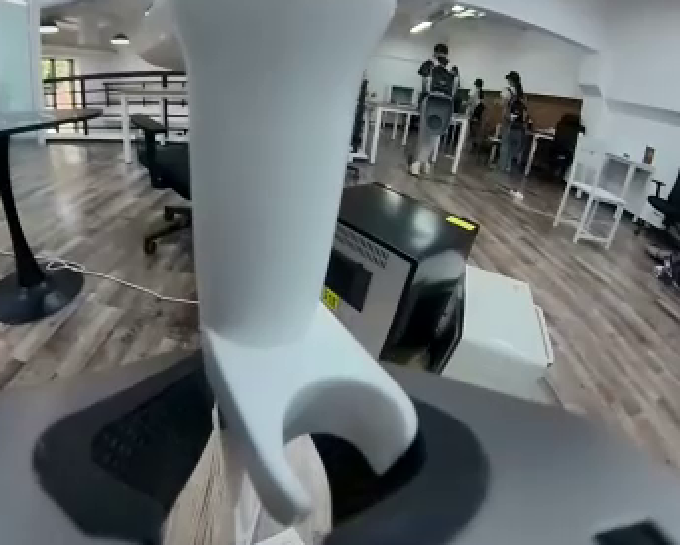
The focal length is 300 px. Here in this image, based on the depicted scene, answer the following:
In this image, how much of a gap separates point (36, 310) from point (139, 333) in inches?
16.97

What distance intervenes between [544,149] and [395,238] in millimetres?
5145

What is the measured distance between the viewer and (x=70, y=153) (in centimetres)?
233.8

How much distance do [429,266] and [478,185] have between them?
3.141 m

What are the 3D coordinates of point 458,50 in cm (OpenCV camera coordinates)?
(234.6, -378.2, 445.6)

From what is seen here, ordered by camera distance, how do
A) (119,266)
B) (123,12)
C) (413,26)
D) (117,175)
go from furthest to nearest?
(413,26) > (123,12) > (117,175) > (119,266)

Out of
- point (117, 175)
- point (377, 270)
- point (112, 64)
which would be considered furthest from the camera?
point (112, 64)

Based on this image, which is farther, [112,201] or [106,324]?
[112,201]

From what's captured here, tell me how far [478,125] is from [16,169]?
682.1 cm

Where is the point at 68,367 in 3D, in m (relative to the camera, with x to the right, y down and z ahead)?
(-0.767, 0.329, 0.666)

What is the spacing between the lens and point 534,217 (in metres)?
2.662

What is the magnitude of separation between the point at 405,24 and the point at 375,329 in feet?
18.236

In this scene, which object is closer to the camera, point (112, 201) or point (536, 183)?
point (112, 201)

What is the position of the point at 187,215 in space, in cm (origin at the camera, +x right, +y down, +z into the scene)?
(-78.3, -27.9, 139.3)

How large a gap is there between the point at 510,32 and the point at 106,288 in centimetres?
623.0

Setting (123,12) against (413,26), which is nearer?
(123,12)

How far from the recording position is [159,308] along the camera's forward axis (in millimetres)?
977

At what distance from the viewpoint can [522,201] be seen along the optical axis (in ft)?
10.035

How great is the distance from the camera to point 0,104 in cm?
187.5

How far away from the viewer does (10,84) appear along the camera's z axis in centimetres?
185.5

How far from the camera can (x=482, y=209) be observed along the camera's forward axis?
8.595 feet

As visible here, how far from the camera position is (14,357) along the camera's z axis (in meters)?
0.600

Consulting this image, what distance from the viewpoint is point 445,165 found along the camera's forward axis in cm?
399.1
